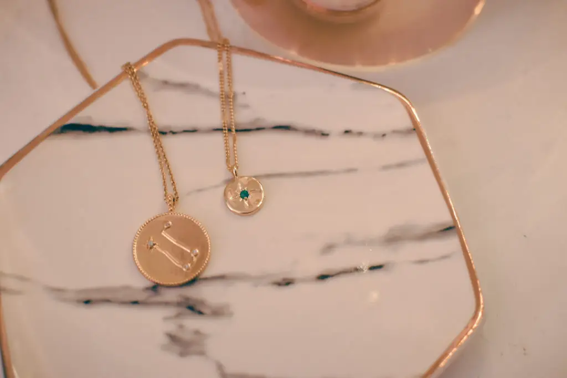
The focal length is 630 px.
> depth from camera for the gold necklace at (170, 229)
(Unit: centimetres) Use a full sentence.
The gold necklace at (170, 229) sits 16.4cm from the camera.
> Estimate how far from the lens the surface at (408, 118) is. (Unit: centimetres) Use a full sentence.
The camera's distance to the surface at (408, 118) comes out to 17.7cm.
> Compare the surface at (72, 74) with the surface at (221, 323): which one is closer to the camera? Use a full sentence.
Comparing the surface at (72, 74) with the surface at (221, 323), the nearer to the camera is the surface at (221, 323).
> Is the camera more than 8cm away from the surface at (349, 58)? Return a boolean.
True
